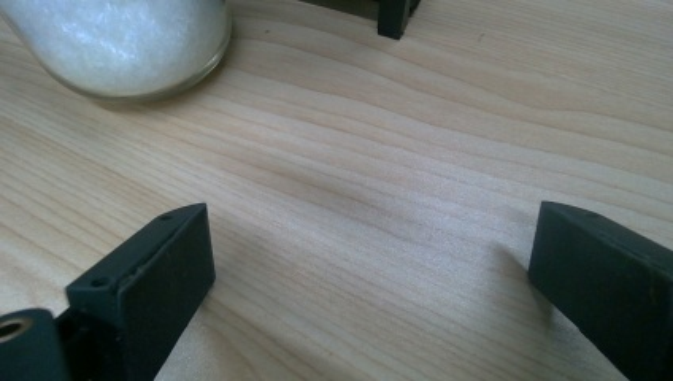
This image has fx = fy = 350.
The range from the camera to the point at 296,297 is 136 mm.
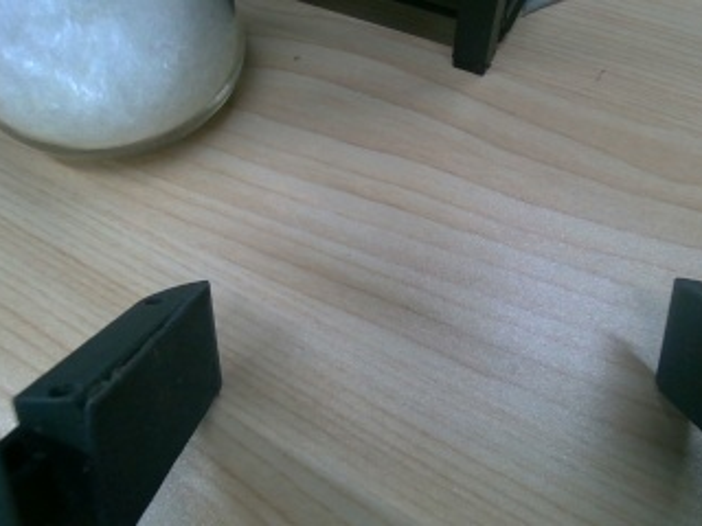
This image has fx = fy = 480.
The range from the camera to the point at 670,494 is 118 mm.
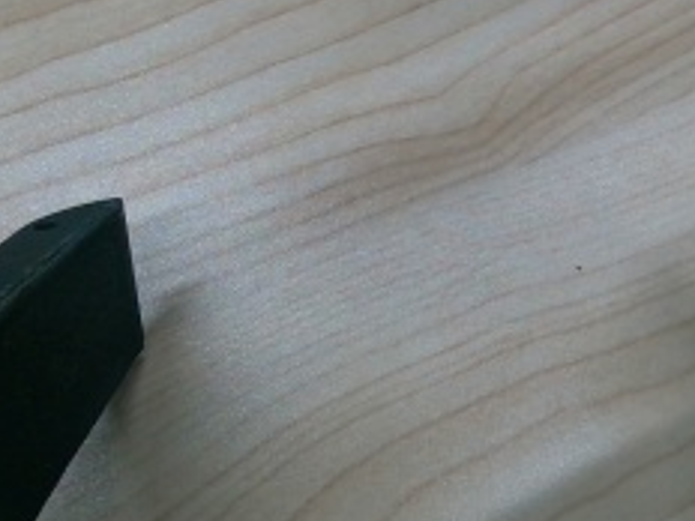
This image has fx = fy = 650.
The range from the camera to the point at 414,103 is 145 mm.
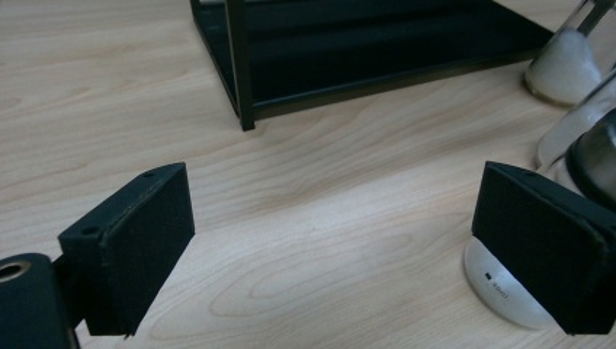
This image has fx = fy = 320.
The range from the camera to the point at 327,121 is 243 mm.
